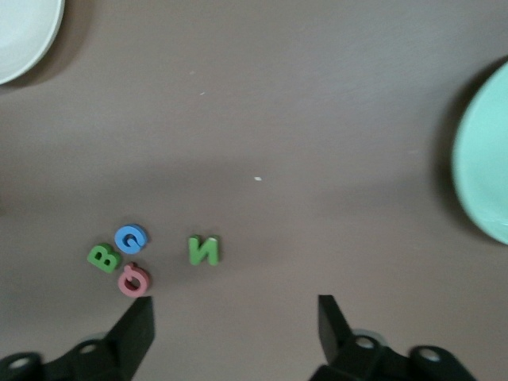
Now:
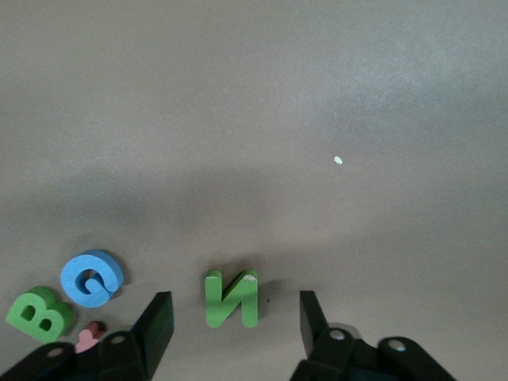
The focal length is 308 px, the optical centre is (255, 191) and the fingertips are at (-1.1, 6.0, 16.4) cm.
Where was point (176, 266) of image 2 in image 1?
[174, 233]
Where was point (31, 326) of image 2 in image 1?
[99, 263]
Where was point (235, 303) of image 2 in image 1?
[205, 253]
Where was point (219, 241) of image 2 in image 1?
[196, 220]
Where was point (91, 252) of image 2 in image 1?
[130, 224]
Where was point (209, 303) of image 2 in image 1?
[191, 252]
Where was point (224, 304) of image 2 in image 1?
[199, 253]
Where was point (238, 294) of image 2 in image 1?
[206, 248]
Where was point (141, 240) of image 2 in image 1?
[156, 219]
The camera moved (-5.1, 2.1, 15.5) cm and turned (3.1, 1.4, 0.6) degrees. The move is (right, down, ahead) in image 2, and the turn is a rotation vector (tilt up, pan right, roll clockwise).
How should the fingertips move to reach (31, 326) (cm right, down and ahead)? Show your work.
In image 1: (99, 263)
Lens distortion: small
With the camera's turn undone = (99, 263) rotated by (-3.1, -1.4, -0.6) degrees = (88, 284)
Parallax in x = 88 − 31 = 57 px
Pixels from centre = 88 − 255 = -167 px
Depth = (focal length × move right − pixels from centre × move ahead) / parallax = (308 × (-5.1) − (-167) × 15.5) / 57 = (-1570.8 − (-2588.5)) / 57 = 1017.7 / 57 = 17.9 cm
Right of the camera ≈ -13.2 cm
Down from the camera ≈ 7.9 cm
Offset = (right, down, depth) − fingertips = (-13.2, 7.9, 17.9) − (-1.1, 6.0, 16.4) = (-12.1, 1.9, 1.5) cm
Would the fingertips close on that exact spot? no
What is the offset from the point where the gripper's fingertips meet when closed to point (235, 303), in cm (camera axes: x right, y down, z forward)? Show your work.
In image 1: (205, 253)
Lens distortion: small
With the camera's turn undone = (205, 253) rotated by (-3.1, -1.4, -0.6) degrees = (197, 271)
Parallax in x = 197 − 235 = -38 px
Pixels from centre = 197 − 255 = -58 px
Depth = (focal length × move right − pixels from centre × move ahead) / parallax = (308 × (-5.1) − (-58) × 15.5) / (-38) = (-1570.8 − (-899)) / (-38) = -671.8 / (-38) = 17.7 cm
Right of the camera = (x − centre x) × depth / focal length = (235 − 255) × 17.7 / 308 = -1.1 cm
Down from the camera = (y − centre y) × depth / focal length = (303 − 191) × 17.7 / 308 = 6.4 cm
Offset = (right, down, depth) − fingertips = (-1.1, 6.4, 17.7) − (-1.1, 6.0, 16.4) = (0.0, 0.4, 1.3) cm
Would the fingertips close on that exact spot? maybe
